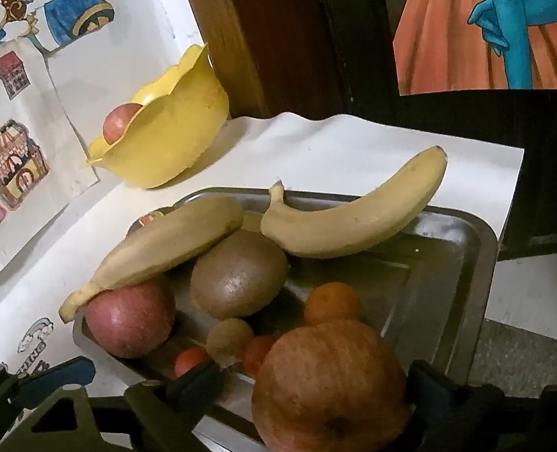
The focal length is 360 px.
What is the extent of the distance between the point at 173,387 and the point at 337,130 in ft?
1.225

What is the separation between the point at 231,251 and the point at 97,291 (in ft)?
0.300

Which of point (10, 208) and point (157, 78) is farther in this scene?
point (157, 78)

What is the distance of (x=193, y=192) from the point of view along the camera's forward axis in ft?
1.365

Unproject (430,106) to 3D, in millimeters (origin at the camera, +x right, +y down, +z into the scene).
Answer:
(311, -263, 695)

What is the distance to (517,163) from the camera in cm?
28.9

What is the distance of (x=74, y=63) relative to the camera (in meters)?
0.427

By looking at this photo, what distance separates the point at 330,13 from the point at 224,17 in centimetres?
23.5

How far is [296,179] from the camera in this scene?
14.42 inches

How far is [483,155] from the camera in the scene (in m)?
0.313

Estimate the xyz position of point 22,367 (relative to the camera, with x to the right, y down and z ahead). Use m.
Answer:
(-0.264, 0.127, 0.278)

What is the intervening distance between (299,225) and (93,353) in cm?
18.6

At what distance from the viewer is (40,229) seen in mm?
432

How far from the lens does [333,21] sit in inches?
23.85

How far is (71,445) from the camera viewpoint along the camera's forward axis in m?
0.055

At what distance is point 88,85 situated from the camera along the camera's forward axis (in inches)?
17.86

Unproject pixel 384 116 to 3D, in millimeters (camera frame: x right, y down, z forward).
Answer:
(217, -238, 725)

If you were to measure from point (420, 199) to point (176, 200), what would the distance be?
0.281m

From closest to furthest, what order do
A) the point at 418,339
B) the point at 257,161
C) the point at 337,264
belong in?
the point at 418,339
the point at 337,264
the point at 257,161

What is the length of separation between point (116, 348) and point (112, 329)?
0.016 m

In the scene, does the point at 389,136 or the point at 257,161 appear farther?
the point at 257,161

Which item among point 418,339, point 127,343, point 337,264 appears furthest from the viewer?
point 337,264

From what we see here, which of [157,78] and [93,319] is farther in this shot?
[157,78]
